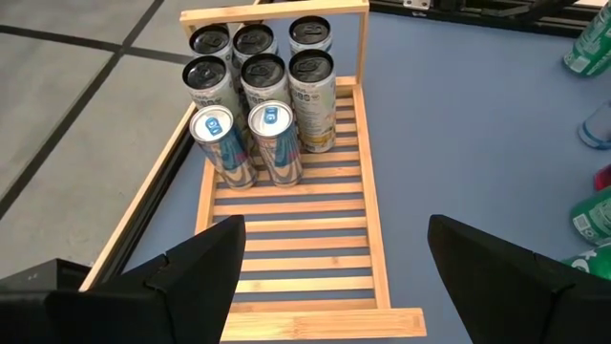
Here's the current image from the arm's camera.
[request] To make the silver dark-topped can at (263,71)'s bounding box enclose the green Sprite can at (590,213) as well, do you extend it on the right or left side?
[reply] right
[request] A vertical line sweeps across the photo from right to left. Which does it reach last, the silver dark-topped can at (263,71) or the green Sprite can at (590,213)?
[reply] the silver dark-topped can
